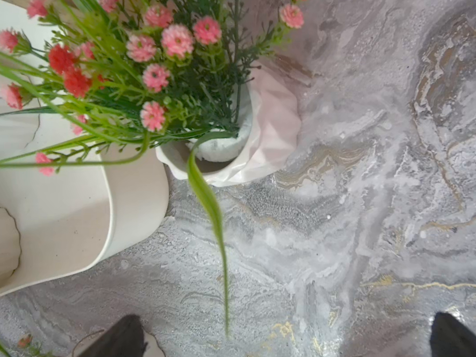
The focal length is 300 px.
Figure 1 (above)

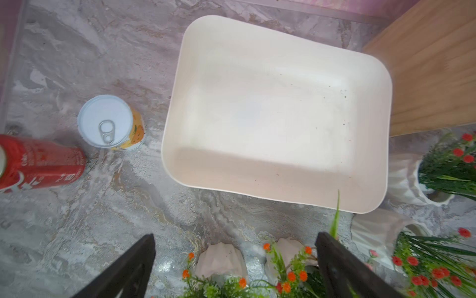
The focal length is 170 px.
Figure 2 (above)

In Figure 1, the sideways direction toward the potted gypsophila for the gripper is left.
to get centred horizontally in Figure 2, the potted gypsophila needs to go left.
